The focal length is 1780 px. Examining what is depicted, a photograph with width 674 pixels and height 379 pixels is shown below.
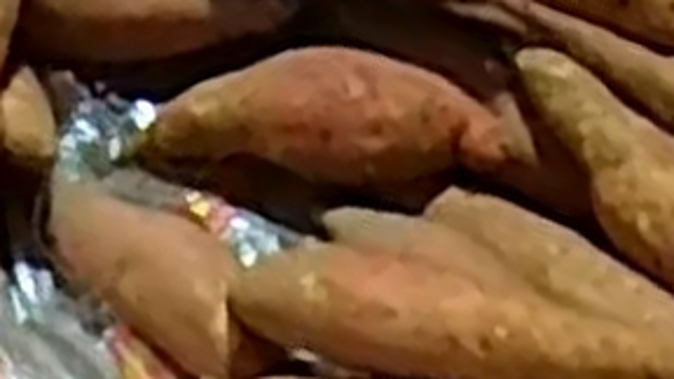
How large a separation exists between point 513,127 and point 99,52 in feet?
0.530

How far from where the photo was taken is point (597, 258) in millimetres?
586

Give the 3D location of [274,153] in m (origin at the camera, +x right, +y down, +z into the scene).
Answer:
(-0.021, -0.013, 0.616)

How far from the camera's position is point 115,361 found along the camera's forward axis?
58.7 centimetres

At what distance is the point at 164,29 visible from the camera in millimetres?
661

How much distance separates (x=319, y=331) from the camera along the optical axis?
54.1 centimetres

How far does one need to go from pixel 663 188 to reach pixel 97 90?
216 mm

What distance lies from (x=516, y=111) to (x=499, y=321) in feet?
0.406

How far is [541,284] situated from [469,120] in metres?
0.066

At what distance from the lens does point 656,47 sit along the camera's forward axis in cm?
63.0

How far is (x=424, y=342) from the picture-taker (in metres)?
0.530

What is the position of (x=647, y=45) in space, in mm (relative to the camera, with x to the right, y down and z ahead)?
(110, -51, 628)

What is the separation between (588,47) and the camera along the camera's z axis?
2.056 ft

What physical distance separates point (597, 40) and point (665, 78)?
27mm

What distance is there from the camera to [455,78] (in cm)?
63.8

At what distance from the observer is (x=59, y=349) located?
1.982 feet

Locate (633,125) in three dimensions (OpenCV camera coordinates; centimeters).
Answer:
(10.1, -2.2, 60.2)
